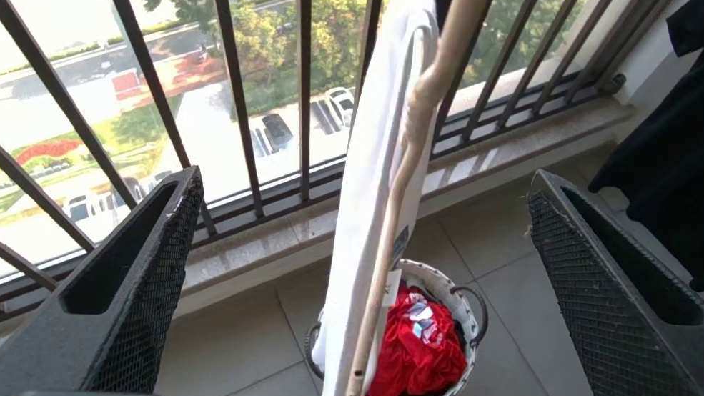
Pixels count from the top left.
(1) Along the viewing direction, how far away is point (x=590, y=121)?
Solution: 135 cm
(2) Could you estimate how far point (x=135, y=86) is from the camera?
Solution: 65 cm
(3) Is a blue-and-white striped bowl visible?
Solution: Nope
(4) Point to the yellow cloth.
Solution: Not in this picture
